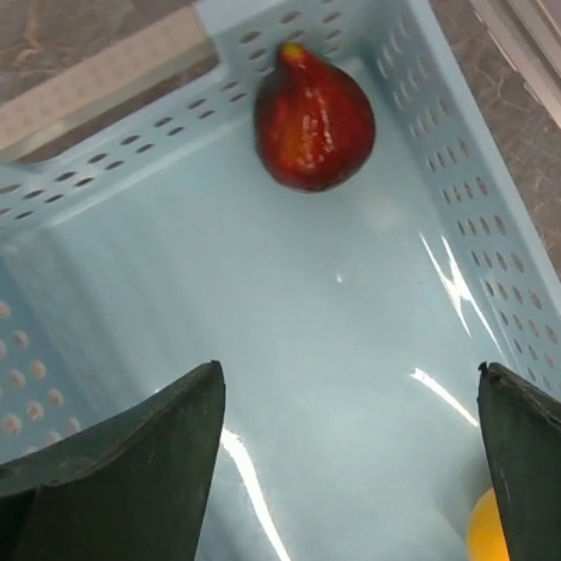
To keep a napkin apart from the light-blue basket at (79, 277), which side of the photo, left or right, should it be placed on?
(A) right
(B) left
(A) right

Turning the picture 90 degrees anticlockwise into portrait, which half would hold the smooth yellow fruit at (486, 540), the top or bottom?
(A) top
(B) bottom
(A) top

